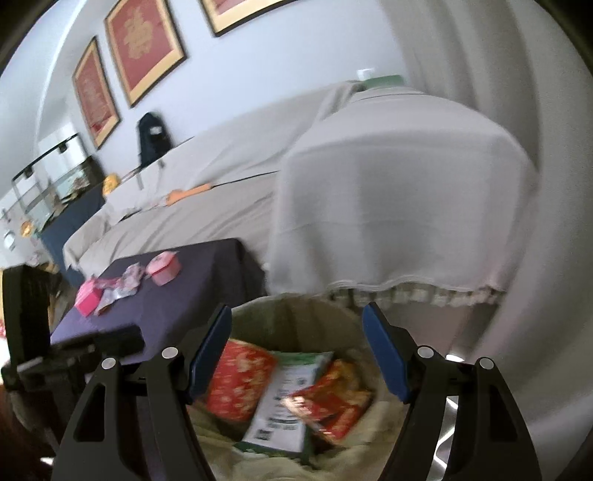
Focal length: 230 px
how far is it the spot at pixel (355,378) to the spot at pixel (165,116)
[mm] 1684
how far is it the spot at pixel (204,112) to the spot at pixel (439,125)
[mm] 1332
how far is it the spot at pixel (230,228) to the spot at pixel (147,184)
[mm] 1151
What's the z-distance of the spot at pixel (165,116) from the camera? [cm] 115.7
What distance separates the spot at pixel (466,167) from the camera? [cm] 17.1
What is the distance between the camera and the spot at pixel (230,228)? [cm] 56.8
